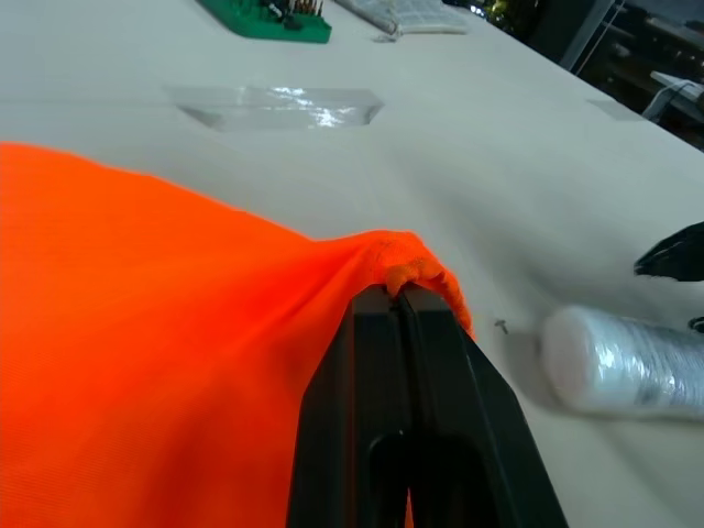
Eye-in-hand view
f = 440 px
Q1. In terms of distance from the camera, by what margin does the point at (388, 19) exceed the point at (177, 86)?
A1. by 0.254 m

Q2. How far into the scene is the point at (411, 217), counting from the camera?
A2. It's 0.253 m away.

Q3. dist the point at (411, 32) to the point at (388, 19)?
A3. Approximately 0.044 m.

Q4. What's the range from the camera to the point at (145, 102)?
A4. The camera is 0.258 m from the point at (145, 102).

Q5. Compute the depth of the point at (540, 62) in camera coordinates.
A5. Looks like 0.691 m.

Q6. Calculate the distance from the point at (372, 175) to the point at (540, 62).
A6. About 0.577 m, straight-line.

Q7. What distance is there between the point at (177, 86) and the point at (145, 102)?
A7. Just about 0.035 m.

